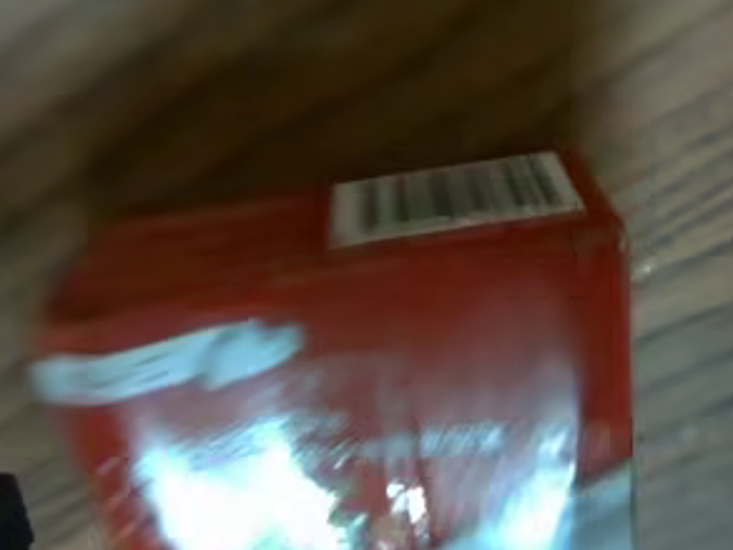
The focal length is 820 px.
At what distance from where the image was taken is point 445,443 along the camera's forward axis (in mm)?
93

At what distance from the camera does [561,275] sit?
86 millimetres

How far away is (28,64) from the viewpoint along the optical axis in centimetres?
11.4

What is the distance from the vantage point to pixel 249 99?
116mm

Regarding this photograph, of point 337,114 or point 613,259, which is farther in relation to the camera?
point 337,114

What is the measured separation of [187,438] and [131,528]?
1.4 cm

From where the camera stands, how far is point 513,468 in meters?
0.095

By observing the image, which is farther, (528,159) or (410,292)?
(528,159)

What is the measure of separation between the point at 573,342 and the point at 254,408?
3.6 centimetres

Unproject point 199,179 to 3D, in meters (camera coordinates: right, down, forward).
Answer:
(-0.024, -0.014, 0.121)

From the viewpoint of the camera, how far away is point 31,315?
0.427ft

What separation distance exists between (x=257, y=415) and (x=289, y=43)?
0.052 meters

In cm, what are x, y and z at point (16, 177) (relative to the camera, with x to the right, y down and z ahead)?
(-5.1, -1.4, 12.1)

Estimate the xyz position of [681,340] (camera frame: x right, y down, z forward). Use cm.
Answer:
(5.2, 1.1, 13.4)

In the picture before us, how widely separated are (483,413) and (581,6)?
58 mm

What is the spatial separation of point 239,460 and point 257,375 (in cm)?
1.1

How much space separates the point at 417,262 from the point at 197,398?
1.14 inches

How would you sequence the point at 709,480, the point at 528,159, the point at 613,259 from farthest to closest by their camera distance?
the point at 709,480, the point at 528,159, the point at 613,259

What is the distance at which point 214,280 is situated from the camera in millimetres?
93

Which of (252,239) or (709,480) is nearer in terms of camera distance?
(252,239)

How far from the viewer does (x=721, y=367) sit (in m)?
0.136

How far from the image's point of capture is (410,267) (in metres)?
0.088

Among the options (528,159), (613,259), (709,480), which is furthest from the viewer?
(709,480)
